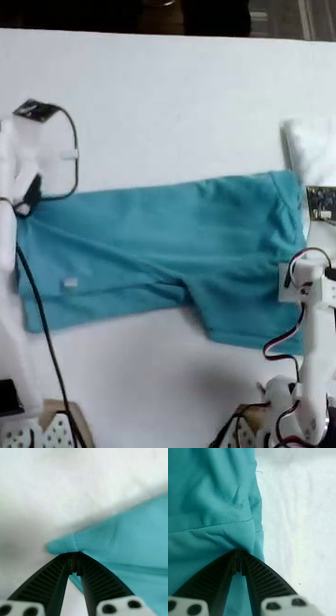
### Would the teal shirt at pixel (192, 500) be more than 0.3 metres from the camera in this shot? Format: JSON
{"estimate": false}

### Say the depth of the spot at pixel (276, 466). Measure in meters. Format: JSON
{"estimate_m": 0.118}

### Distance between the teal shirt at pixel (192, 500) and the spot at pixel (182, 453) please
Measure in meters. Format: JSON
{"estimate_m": 0.032}

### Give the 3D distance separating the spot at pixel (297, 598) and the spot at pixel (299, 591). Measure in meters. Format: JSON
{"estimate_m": 0.058}

